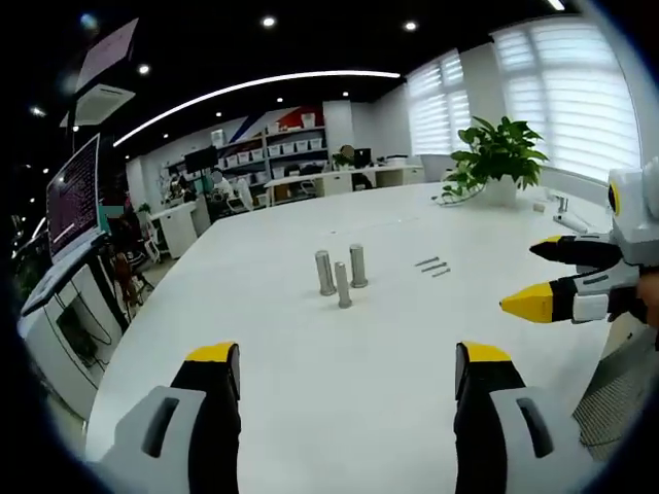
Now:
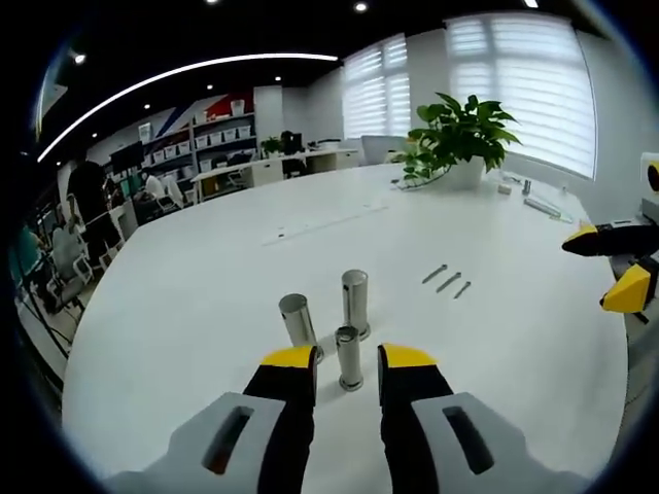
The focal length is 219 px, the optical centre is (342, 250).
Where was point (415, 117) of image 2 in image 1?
hidden
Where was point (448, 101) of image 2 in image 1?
[483, 124]
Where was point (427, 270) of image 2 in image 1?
[423, 259]
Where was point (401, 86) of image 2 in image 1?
[461, 104]
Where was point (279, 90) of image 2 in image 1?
[347, 104]
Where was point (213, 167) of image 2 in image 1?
[286, 175]
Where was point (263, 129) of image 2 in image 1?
[333, 142]
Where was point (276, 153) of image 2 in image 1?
[346, 166]
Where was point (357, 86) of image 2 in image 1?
[421, 103]
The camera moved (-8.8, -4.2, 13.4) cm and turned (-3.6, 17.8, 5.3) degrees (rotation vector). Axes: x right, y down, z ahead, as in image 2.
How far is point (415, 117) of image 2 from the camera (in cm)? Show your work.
Match in image 1: hidden, so can't triangulate
Depth ~ 247.4 cm
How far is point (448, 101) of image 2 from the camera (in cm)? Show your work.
Match in image 1: (483, 124)
Lens distortion: too large to triangulate
Depth ~ 57.1 cm
